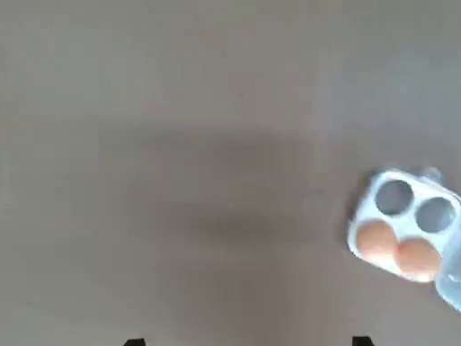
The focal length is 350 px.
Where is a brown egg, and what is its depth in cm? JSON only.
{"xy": [419, 260], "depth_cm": 36.3}
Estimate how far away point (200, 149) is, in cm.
41.9
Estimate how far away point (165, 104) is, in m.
0.413
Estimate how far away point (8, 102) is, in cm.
44.4
